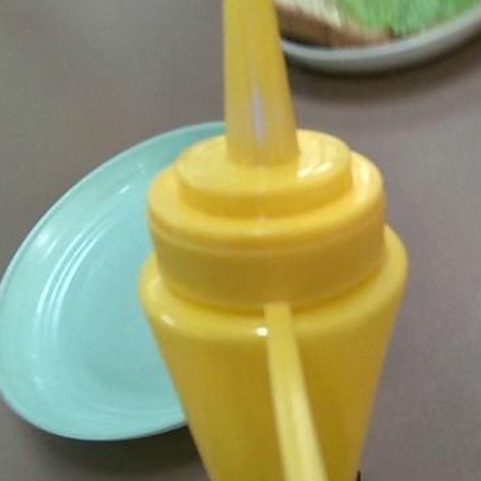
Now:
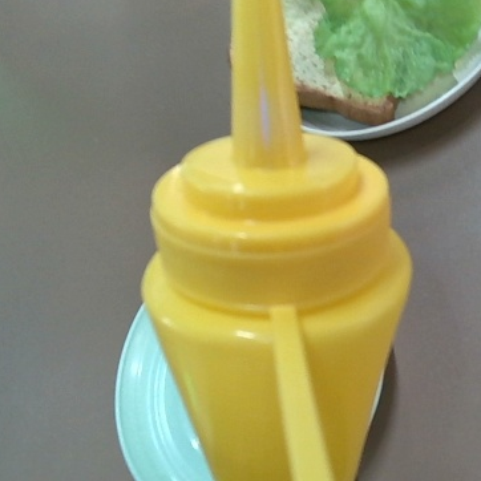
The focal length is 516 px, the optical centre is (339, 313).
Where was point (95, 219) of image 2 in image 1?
[40, 138]
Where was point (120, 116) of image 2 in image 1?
[96, 51]
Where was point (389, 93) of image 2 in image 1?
[389, 27]
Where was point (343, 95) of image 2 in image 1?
[339, 22]
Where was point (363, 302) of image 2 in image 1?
moved
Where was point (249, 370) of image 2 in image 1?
moved
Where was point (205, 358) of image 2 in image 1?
moved
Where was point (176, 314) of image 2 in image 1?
moved
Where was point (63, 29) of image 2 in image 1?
out of view
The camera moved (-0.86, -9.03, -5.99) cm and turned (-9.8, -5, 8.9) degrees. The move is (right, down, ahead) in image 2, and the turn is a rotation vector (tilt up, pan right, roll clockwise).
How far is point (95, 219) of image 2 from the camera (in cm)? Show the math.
Same point in image 1: (40, 138)
Lens distortion: small
Corrected for the turn = (40, 138) rotated by (9.8, 5, -8.9) degrees = (50, 92)
Parallax in y = 92 - 219 = -127 px
Pixels from centre = 92 - 313 = -221 px
Depth = (focal length · move down - pixels from centre · move ahead) / parallax = (516 · (-9.03) - (-221) · (-5.99)) / (-127) = (-4659.48 - 1323.79) / (-127) = -5983.27 / (-127) = 47.1 cm
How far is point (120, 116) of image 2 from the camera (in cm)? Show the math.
Same point in image 1: (96, 51)
Lens distortion: small
Corrected for the turn = (96, 51) rotated by (9.8, 5, -8.9) degrees = (81, -15)
Parallax in y = -15 - 116 = -131 px
Pixels from centre = -15 - 313 = -328 px
Depth = (focal length · move down - pixels from centre · move ahead) / parallax = (516 · (-9.03) - (-328) · (-5.99)) / (-131) = (-4659.48 - 1964.72) / (-131) = -6624.2 / (-131) = 50.6 cm
